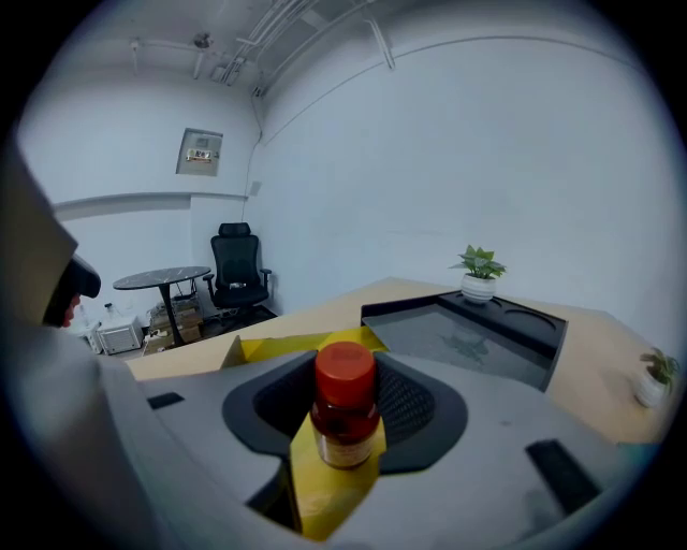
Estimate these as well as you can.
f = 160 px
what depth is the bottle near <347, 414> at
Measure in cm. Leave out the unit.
7.7

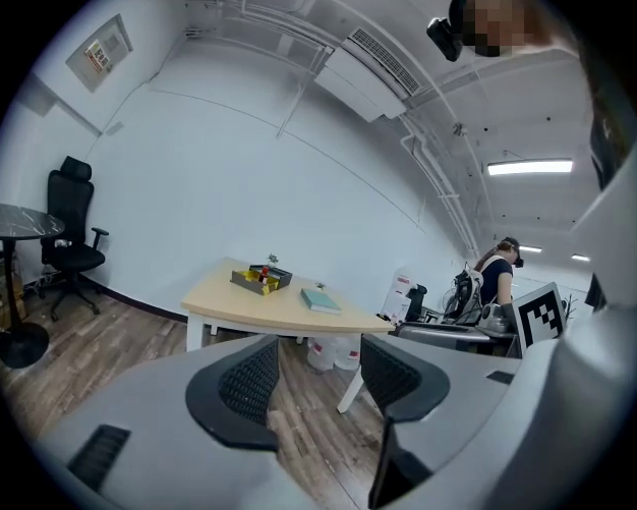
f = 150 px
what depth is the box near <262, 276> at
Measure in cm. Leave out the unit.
76.6

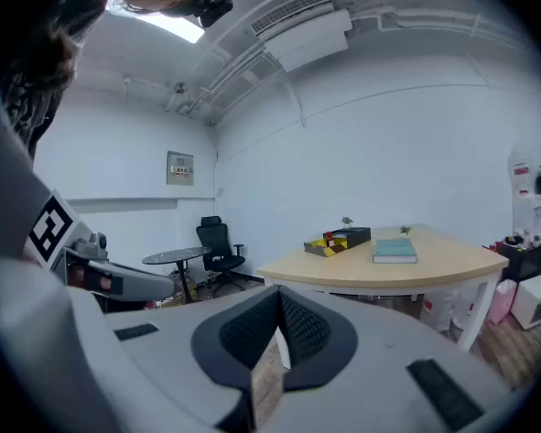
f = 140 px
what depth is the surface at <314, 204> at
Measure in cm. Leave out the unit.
149.8

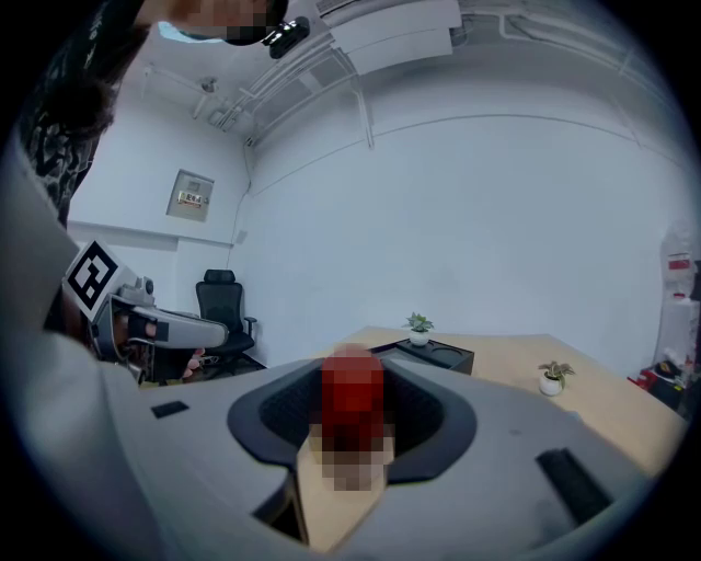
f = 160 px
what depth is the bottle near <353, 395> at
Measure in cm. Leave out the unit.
8.0

